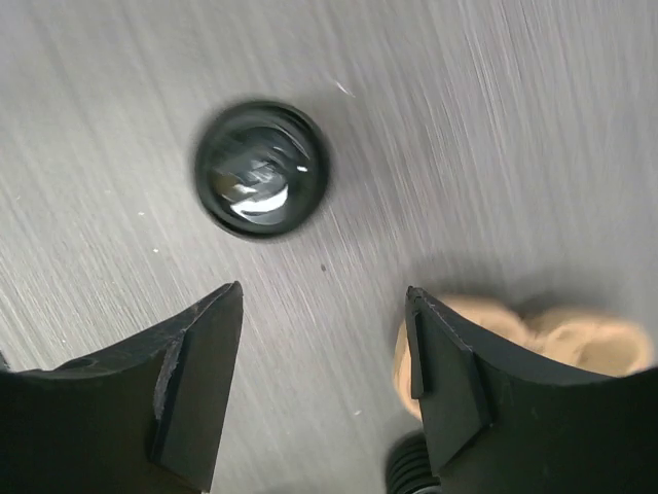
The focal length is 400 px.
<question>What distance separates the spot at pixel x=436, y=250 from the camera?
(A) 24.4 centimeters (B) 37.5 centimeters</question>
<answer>B</answer>
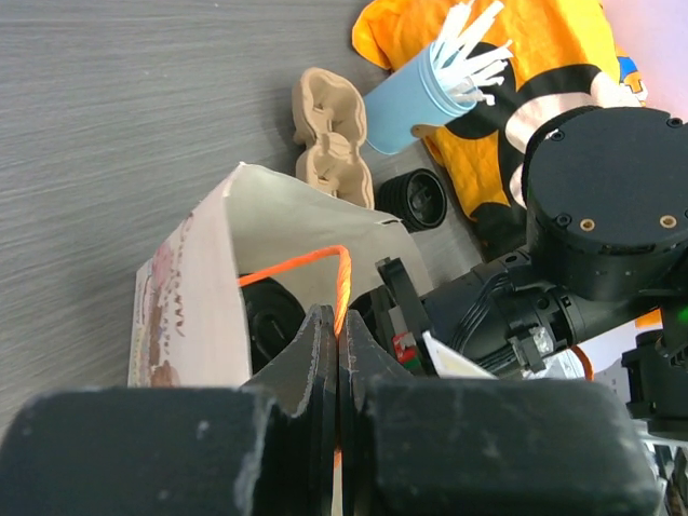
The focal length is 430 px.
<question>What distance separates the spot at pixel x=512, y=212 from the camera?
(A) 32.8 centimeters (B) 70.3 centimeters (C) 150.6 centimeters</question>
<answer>B</answer>
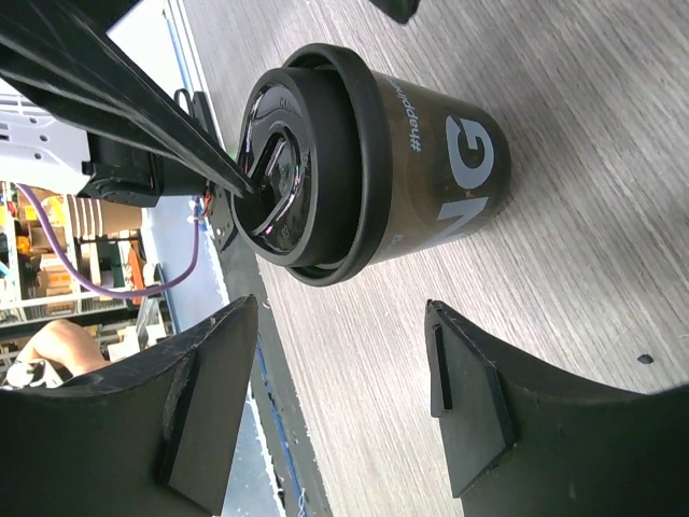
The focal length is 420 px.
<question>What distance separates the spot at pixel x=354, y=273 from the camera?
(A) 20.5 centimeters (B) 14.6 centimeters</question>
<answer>B</answer>
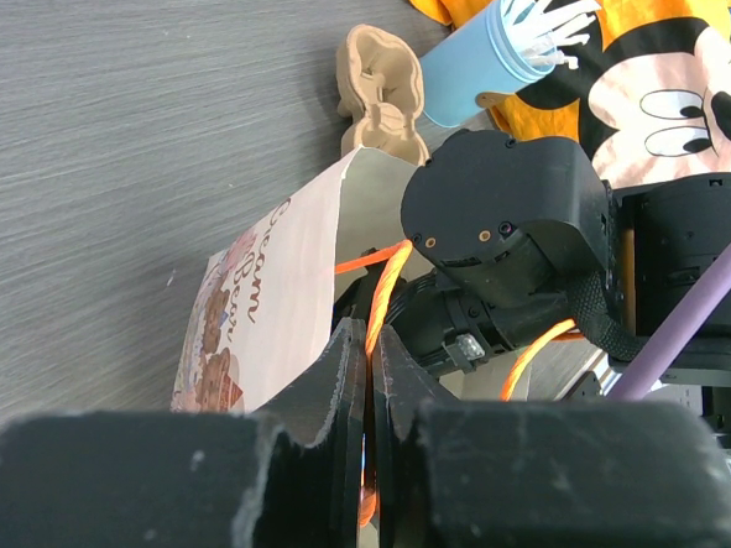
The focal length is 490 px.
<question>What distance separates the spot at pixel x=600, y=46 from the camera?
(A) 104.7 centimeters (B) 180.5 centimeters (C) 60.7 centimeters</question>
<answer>C</answer>
